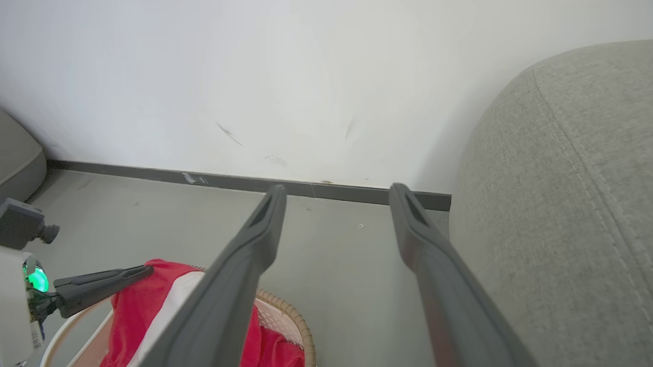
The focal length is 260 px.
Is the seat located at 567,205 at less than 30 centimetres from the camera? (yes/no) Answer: Yes.
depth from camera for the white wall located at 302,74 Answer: The camera sees the white wall located at 302,74 at a depth of 38.1 centimetres.
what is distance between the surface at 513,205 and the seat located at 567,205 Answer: The straight-line distance between the surface at 513,205 and the seat located at 567,205 is 3.9 centimetres.
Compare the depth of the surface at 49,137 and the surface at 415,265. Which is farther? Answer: As for the surface at 49,137 and the surface at 415,265, the farther away is the surface at 49,137.
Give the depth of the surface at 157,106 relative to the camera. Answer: Seen from the camera, the surface at 157,106 lies at a depth of 52.6 centimetres.
